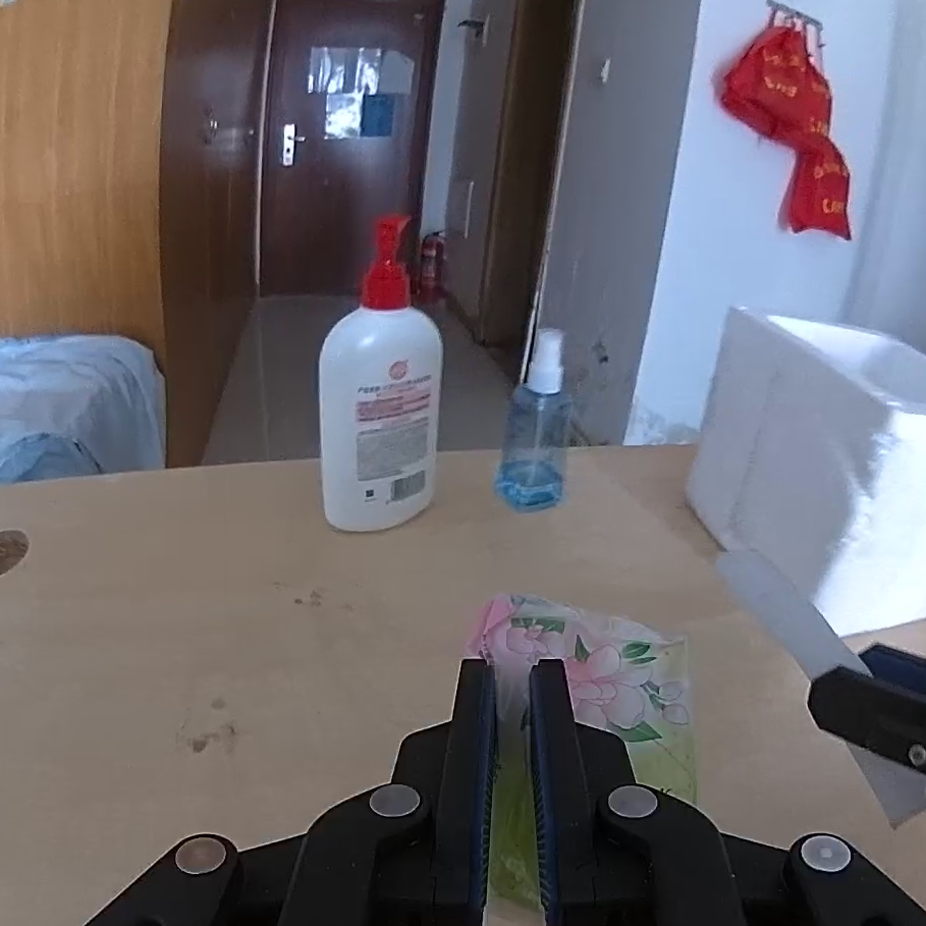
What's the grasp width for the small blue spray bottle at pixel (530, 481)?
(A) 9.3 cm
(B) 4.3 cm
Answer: B
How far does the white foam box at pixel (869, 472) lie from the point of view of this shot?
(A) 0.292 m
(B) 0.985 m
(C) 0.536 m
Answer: A
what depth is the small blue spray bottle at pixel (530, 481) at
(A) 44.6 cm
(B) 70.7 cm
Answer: A
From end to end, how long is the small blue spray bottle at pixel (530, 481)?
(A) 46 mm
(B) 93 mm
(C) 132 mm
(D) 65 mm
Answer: C
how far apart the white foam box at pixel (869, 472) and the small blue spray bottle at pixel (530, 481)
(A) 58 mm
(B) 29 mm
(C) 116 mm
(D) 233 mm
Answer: D
